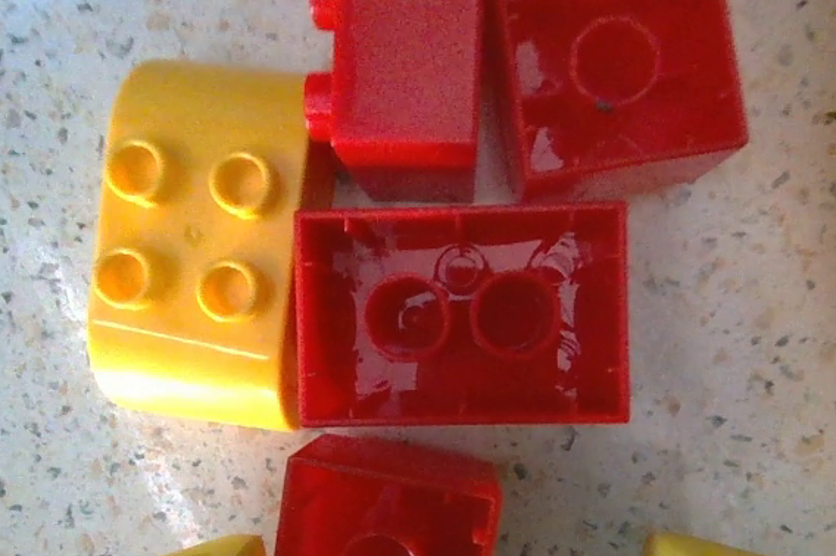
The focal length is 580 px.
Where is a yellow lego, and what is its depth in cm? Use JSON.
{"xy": [211, 169], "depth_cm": 8.7}
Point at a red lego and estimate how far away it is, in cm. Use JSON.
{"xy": [387, 530], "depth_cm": 8.4}
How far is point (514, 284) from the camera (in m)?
0.08
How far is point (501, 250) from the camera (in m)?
0.09
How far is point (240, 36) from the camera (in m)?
0.11
